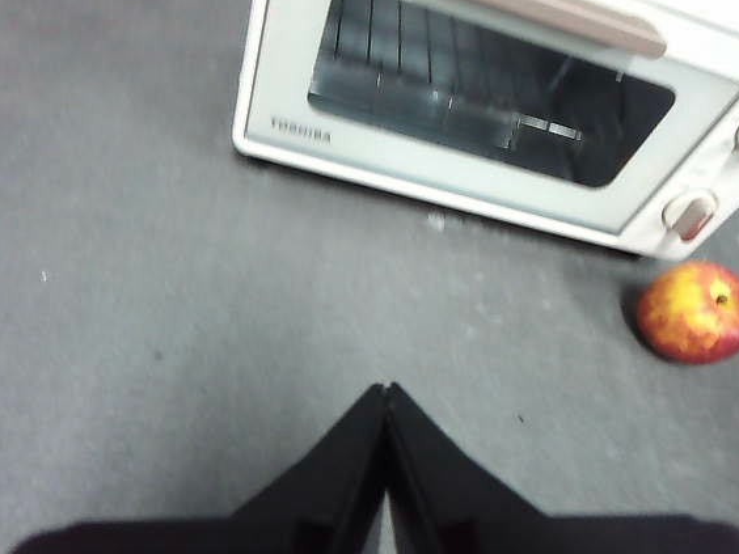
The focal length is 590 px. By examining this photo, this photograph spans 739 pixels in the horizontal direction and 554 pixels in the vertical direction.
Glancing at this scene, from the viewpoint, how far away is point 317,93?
1.243 ft

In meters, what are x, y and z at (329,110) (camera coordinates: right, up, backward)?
(-0.026, 0.108, -0.388)

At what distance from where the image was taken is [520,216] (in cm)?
44.9

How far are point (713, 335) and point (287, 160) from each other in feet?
1.039

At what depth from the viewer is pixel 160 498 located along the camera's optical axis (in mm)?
278

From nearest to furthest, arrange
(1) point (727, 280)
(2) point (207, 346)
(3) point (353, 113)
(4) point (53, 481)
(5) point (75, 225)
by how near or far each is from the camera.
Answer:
(4) point (53, 481)
(2) point (207, 346)
(5) point (75, 225)
(3) point (353, 113)
(1) point (727, 280)

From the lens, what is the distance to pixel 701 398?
1.407ft

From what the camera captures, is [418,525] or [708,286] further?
[708,286]

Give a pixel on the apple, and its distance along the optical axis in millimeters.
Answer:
(699,311), 407 millimeters

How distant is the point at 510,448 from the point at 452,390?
0.048 metres

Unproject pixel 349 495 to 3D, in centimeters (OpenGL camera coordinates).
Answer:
(-0.3, -3.1, -8.4)

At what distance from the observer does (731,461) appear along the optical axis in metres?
0.399

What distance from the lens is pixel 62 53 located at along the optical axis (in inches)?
17.98

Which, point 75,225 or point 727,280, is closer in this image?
point 75,225

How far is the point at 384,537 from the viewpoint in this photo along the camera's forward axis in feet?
0.975

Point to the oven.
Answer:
(506, 92)

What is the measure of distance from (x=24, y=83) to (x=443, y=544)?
46.6 centimetres

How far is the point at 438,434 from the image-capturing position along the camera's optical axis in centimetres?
10.2

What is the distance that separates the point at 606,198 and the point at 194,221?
0.291m
